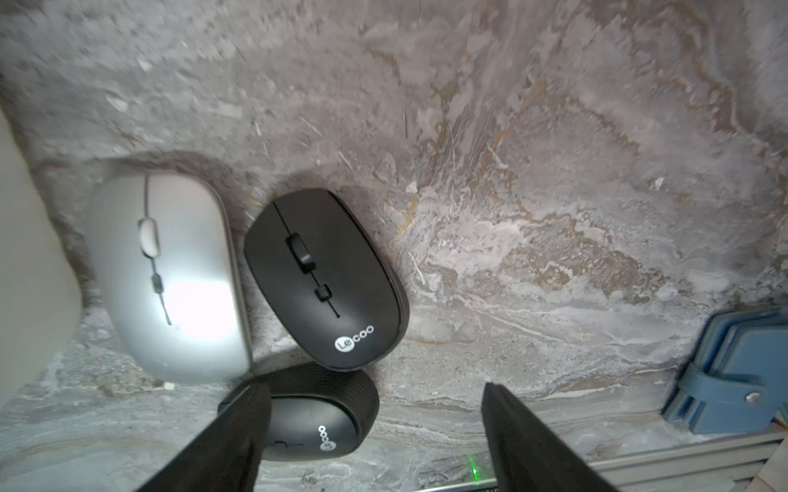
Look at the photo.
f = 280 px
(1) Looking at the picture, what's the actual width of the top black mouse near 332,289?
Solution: 5.6 cm or so.
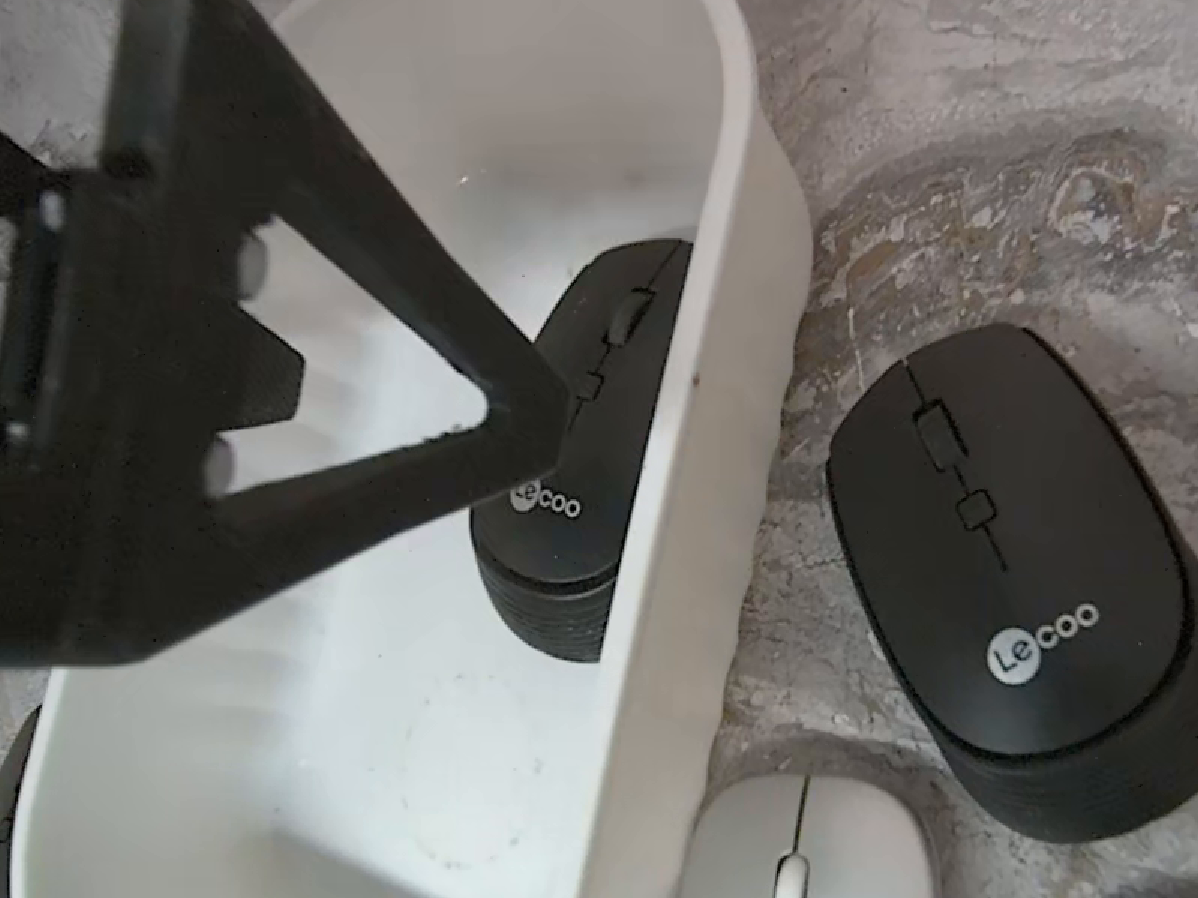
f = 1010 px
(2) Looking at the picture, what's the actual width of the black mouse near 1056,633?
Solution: 5.6 cm or so.
